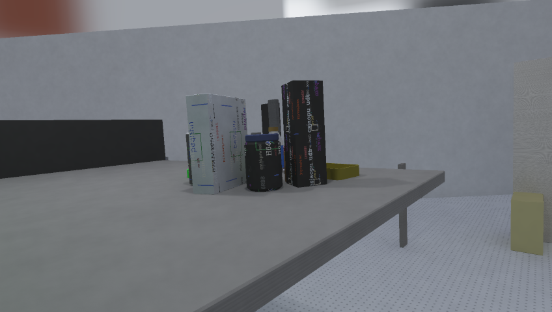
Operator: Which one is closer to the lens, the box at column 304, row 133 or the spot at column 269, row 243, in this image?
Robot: spot at column 269, row 243
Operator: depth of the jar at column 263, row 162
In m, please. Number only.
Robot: 0.622
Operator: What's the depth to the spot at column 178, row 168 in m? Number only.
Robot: 1.214
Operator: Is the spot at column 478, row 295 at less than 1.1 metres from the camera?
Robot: no
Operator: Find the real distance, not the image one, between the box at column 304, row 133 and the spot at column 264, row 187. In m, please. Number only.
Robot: 0.144
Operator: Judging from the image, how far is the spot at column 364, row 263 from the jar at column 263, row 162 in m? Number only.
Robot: 1.932
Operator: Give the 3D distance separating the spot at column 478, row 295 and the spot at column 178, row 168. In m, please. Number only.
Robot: 1.823
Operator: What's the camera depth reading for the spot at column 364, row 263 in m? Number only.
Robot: 2.251
